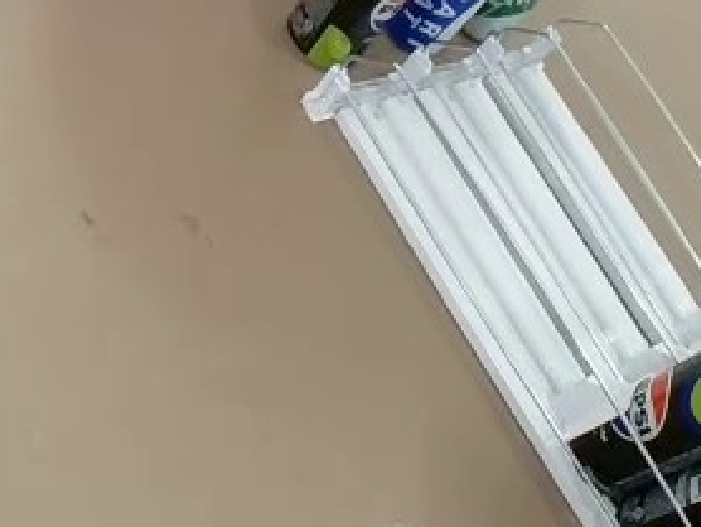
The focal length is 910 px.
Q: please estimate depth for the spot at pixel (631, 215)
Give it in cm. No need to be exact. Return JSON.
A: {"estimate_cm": 68}
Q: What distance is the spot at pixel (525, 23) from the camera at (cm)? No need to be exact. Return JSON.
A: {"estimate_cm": 74}
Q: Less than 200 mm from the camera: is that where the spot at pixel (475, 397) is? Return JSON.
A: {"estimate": false}
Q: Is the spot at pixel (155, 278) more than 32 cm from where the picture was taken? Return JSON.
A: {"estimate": true}
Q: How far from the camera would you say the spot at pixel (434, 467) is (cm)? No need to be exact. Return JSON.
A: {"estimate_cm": 50}
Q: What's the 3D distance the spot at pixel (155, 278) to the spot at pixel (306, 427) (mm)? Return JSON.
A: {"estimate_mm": 110}
